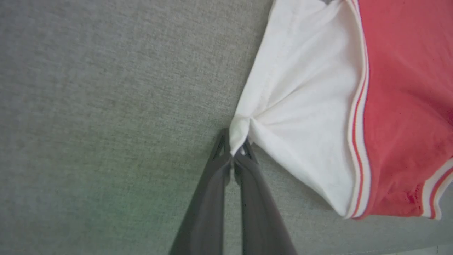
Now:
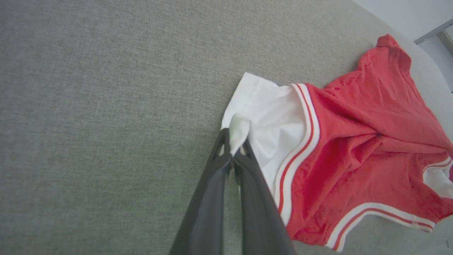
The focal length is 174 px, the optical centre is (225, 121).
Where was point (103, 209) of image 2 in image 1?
[192, 124]
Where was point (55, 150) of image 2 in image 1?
[146, 43]
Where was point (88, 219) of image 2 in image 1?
[175, 132]
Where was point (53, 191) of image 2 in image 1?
[140, 90]
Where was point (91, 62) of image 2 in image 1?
out of view
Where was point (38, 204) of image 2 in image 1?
[121, 102]
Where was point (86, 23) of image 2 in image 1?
out of view
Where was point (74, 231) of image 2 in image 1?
[159, 142]
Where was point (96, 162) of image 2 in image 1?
[191, 69]
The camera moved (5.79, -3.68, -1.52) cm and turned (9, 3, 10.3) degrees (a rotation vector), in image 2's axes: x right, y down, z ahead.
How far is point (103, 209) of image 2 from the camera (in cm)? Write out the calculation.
In image 1: (192, 124)
Lens distortion: small
Without the rotation = (192, 124) rotated by (-9, -3, -10.3) degrees = (185, 159)
Parallax in x = 185 - 103 = 82 px
Pixels from centre = 185 - 225 = -40 px
Depth = (focal length × move right - pixels from centre × move ahead) / parallax = (174 × 5.79 - (-40) × (-1.52)) / 82 = (1007.46 - 60.8) / 82 = 946.66 / 82 = 11.5 cm
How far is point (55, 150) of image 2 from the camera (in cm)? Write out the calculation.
In image 1: (146, 43)
Lens distortion: too large to triangulate
Depth ≈ 10.6 cm
